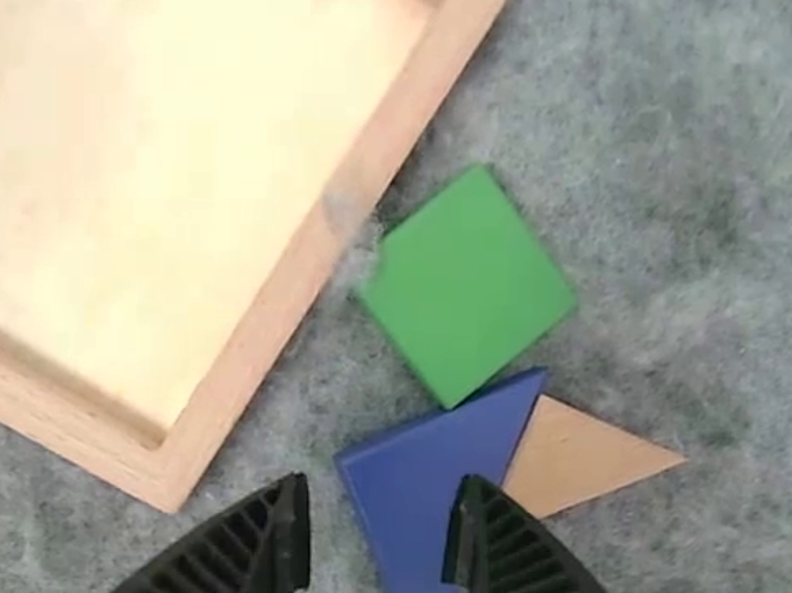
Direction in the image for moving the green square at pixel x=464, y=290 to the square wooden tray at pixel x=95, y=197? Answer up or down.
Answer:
up
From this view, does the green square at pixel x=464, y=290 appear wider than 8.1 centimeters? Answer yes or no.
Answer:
no
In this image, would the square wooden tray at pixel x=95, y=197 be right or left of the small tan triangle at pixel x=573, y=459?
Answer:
left
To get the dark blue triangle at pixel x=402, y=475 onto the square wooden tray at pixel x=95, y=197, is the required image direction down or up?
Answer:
up
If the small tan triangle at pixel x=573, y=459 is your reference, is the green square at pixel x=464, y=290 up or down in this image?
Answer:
up
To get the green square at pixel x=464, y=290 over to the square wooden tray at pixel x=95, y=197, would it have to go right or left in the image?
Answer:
left
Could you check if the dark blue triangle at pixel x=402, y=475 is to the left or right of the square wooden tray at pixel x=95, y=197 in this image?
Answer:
right
